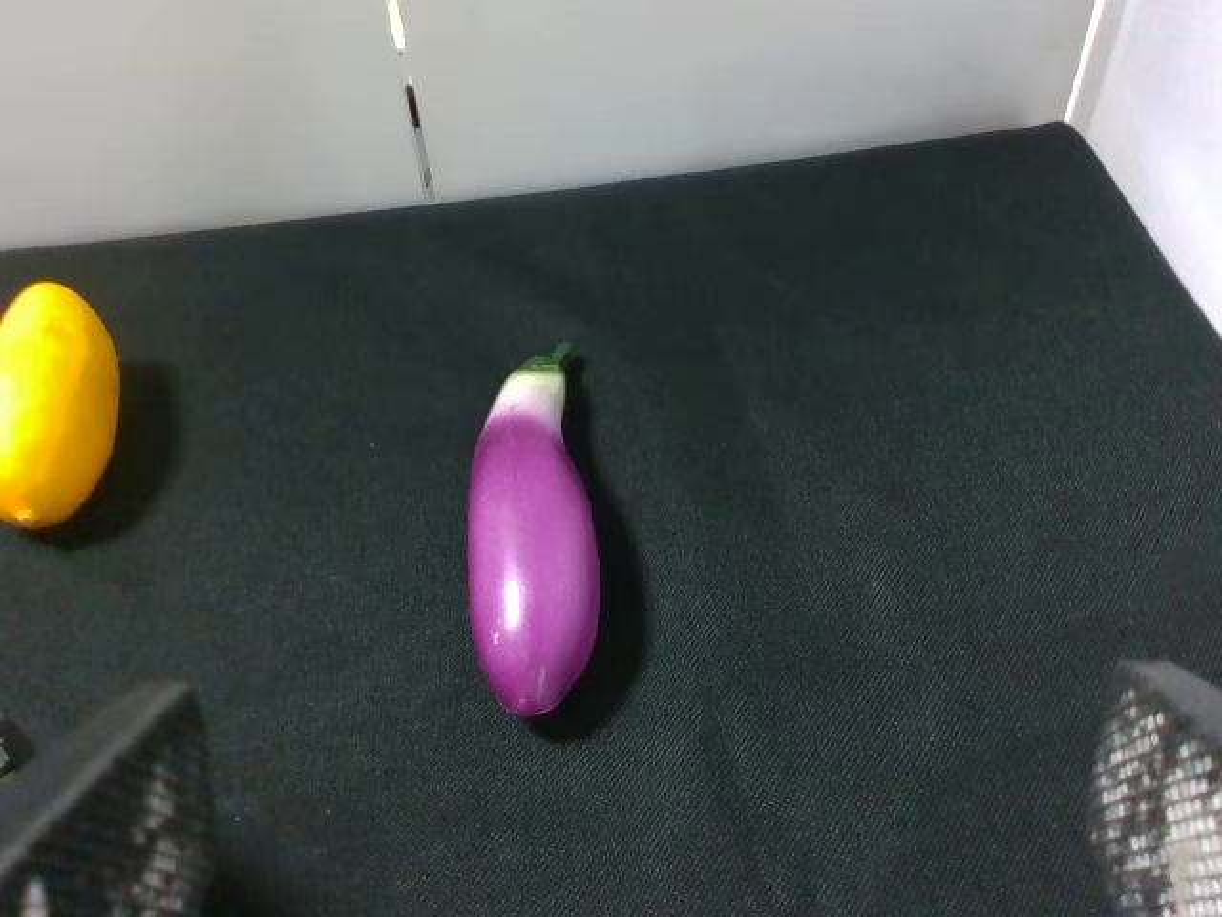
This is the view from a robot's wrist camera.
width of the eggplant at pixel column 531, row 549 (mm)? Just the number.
48
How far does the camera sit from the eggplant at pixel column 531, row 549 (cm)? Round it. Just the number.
42
